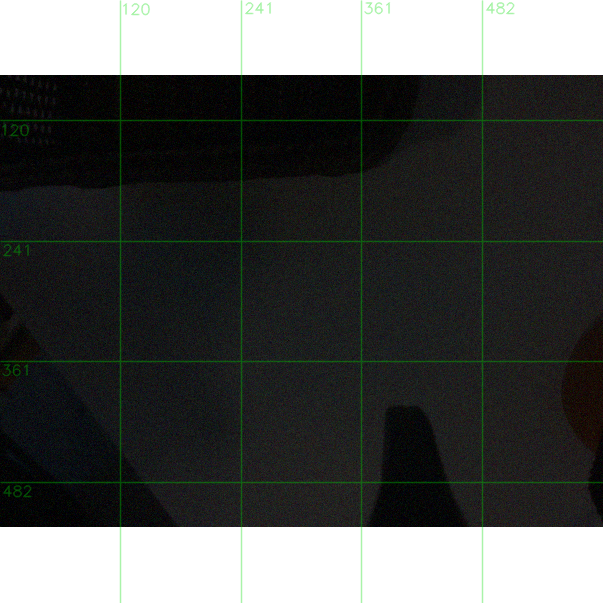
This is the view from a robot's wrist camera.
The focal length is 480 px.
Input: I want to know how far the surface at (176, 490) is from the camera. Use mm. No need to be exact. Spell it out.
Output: three hundred six millimetres
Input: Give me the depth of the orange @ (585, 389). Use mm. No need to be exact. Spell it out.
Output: two hundred forty-three millimetres
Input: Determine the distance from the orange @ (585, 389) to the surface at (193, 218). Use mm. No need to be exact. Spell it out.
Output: two hundred thirty-nine millimetres
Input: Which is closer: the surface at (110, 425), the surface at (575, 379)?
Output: the surface at (575, 379)
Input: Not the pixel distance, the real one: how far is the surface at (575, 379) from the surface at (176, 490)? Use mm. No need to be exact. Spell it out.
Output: two hundred thirty-nine millimetres
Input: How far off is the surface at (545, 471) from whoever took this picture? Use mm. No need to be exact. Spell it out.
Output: two hundred sixty-seven millimetres
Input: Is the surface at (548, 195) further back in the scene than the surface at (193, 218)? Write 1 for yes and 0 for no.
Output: 0
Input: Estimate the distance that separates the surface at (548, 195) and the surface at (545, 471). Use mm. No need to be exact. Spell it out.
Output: one hundred forty-nine millimetres
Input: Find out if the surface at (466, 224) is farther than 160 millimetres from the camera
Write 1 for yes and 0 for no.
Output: 1
